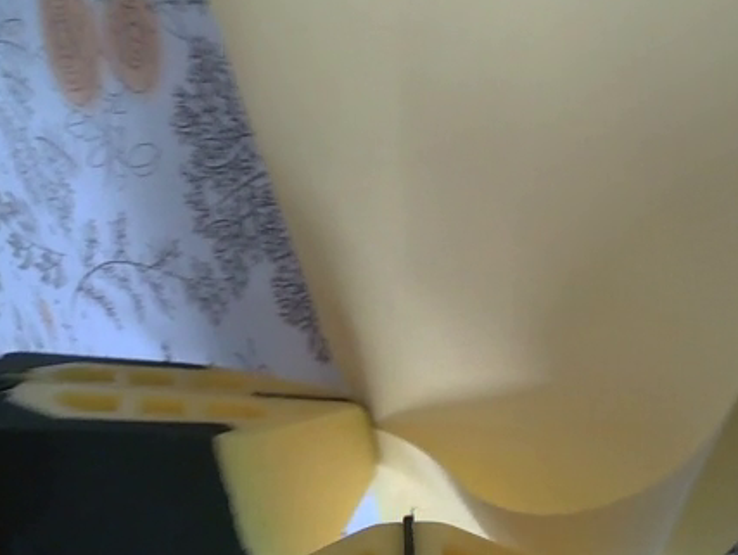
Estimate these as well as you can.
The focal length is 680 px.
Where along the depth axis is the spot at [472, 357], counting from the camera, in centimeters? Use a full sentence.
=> The spot at [472, 357] is at a depth of 10.7 centimeters.
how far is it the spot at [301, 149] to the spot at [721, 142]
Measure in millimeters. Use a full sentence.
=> The real-world distance between the spot at [301, 149] and the spot at [721, 142] is approximately 76 millimeters.
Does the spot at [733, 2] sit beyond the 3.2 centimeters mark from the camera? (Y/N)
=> Y
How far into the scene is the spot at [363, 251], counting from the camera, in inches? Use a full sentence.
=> The range from the camera to the spot at [363, 251] is 4.8 inches.
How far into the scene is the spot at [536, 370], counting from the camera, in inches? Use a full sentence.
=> The spot at [536, 370] lies at roughly 3.8 inches from the camera.
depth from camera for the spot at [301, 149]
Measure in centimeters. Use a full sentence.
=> The spot at [301, 149] is at a depth of 12.7 centimeters.
